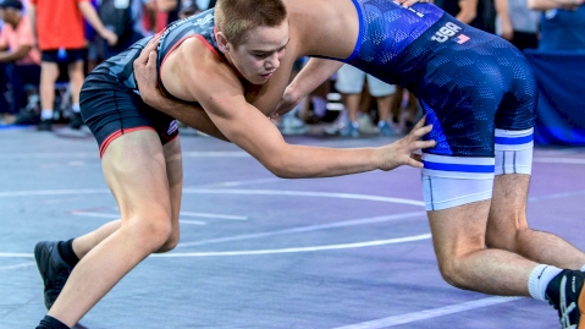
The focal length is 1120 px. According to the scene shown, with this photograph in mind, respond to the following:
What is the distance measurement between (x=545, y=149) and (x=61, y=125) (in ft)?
20.8

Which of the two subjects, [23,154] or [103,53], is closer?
[23,154]

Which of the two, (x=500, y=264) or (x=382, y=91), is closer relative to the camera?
(x=500, y=264)

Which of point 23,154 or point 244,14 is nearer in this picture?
point 244,14

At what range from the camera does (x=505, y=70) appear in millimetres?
3676

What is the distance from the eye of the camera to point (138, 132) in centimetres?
408

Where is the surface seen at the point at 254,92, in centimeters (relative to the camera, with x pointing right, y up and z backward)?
(-13, 24, -373)

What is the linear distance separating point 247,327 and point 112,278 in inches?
26.3

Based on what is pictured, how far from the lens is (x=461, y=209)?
3.62m

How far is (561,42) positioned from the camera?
10.2 m

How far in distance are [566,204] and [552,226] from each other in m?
0.83

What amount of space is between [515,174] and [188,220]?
10.7ft

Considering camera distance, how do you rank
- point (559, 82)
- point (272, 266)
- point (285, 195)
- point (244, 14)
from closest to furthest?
1. point (244, 14)
2. point (272, 266)
3. point (285, 195)
4. point (559, 82)

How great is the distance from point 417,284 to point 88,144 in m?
6.90

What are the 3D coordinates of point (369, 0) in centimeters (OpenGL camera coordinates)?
(25, 53, -362)

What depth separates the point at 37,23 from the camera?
41.2 ft

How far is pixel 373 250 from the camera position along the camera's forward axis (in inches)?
225

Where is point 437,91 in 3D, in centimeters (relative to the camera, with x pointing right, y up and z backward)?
(47, 24, -362)

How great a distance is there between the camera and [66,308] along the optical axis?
3794 mm

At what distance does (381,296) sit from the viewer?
4.70 m

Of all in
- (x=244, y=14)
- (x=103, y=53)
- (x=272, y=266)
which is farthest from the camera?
(x=103, y=53)

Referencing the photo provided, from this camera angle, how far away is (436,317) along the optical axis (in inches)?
170

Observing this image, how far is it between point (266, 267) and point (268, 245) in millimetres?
555
